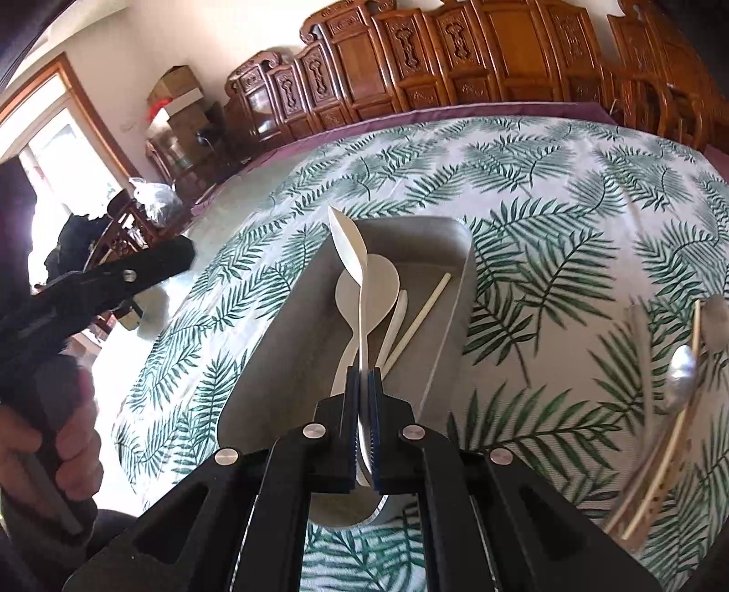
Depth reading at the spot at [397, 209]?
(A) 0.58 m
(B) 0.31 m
B

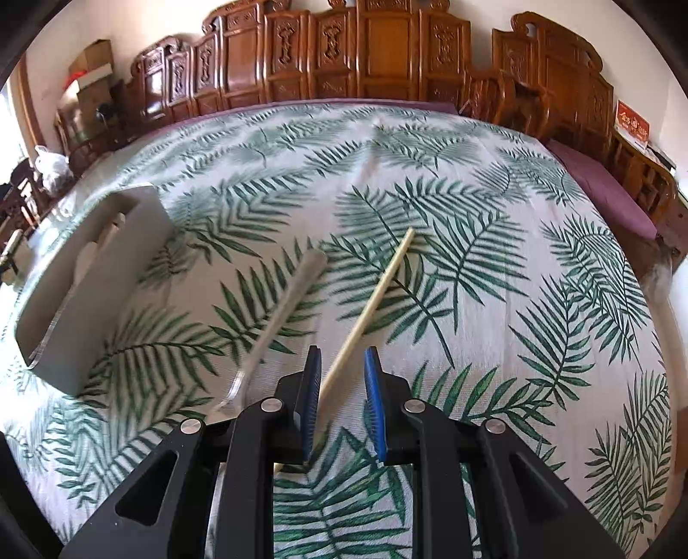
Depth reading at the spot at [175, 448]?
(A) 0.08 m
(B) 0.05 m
B

